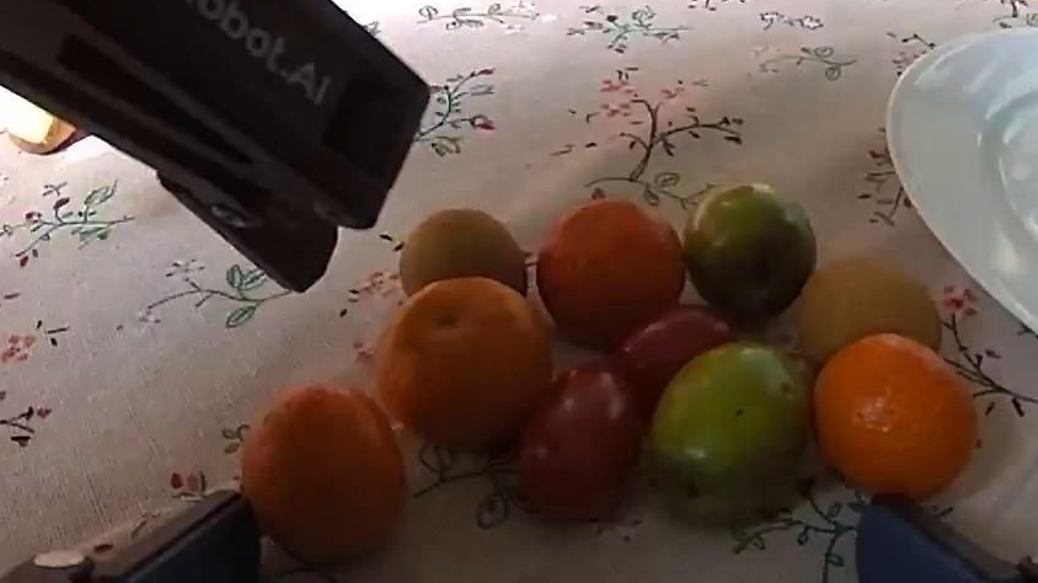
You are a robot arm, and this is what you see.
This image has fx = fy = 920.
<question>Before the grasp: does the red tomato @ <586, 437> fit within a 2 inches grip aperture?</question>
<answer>Yes.</answer>
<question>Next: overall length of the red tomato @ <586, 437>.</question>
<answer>1.2 inches.</answer>
